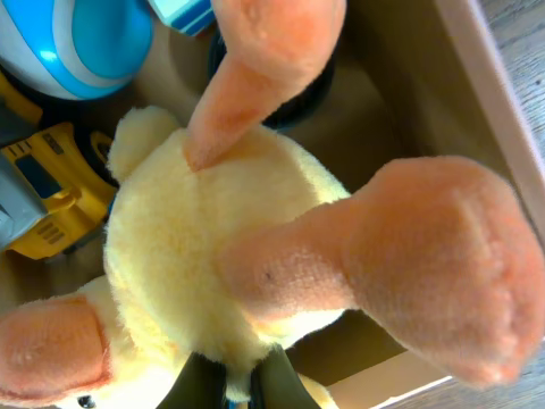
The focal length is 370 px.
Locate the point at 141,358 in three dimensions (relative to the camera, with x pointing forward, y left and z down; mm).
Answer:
(98, 36, 42)

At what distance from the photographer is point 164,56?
165mm

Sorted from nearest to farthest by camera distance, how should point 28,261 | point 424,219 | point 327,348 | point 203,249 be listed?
point 424,219 → point 203,249 → point 327,348 → point 28,261

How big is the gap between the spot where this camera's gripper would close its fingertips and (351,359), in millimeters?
49

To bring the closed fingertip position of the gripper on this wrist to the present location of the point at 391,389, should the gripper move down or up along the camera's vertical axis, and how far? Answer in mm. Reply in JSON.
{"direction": "down", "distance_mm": 22}

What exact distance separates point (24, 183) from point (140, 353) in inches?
2.97

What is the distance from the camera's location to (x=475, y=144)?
0.11m

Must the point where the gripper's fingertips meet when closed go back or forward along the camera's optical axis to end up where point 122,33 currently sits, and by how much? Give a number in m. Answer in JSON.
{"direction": "forward", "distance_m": 0.028}

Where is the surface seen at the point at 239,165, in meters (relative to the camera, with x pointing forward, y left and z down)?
(0.089, 0.008, -0.009)

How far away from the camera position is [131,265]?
8.8 cm

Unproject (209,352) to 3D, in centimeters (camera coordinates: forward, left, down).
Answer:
(7.1, 1.2, 2.9)

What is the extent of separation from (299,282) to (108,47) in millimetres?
104

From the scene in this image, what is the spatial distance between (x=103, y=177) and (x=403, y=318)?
5.29 inches

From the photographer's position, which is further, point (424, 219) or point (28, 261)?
point (28, 261)

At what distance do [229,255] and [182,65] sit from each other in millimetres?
118

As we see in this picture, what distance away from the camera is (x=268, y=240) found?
0.08 meters

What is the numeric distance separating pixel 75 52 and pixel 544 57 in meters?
0.20

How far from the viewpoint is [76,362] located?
0.299 feet

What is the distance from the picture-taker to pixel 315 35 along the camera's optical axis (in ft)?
0.22

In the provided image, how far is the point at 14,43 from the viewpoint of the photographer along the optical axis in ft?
0.36

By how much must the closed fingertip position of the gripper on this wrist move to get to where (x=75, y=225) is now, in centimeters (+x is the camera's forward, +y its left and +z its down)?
(5.4, 7.4, -2.5)

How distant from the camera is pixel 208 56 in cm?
15.9

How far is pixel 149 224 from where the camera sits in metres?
0.09

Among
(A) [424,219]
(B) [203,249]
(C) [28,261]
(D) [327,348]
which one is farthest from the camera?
(C) [28,261]

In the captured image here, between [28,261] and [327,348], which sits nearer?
[327,348]

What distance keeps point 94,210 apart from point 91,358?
7.2 centimetres

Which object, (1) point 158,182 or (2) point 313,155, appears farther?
(2) point 313,155
